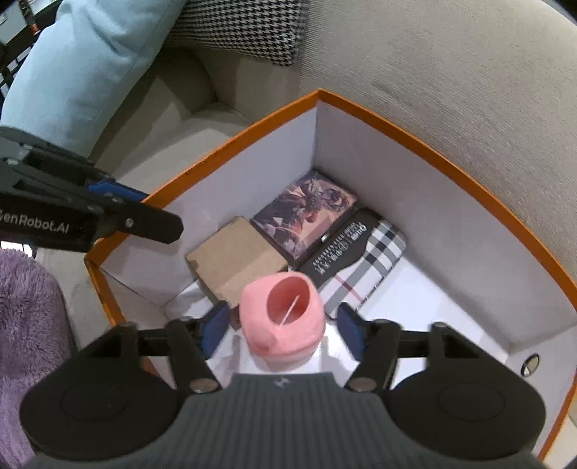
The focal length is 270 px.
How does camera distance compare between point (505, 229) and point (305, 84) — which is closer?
point (505, 229)

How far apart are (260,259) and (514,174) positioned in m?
0.215

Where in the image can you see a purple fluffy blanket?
(29, 307)

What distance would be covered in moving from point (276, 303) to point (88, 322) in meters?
0.237

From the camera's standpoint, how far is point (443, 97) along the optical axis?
16.9cm

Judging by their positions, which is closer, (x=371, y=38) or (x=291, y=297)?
(x=291, y=297)

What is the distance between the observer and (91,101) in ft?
0.711

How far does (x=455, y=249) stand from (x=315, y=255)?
11.7cm

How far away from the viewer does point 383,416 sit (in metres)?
0.046

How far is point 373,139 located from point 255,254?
12.5cm

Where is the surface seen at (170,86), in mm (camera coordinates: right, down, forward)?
(-195, -264, 360)

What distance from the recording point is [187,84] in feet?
1.222

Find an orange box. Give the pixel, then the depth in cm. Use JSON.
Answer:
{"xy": [410, 142], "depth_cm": 16.3}

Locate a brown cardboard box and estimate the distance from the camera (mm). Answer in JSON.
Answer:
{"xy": [234, 260], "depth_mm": 200}

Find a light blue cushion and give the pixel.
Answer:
(83, 61)

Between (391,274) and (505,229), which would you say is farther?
(391,274)

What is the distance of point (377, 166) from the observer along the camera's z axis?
0.202 metres

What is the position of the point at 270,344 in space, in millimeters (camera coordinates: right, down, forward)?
(-9, 48, 128)

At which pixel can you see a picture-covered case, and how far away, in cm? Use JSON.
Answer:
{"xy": [307, 213], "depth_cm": 23.4}

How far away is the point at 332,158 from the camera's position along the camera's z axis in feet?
0.771

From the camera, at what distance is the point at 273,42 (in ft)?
0.703

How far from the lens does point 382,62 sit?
0.188 m
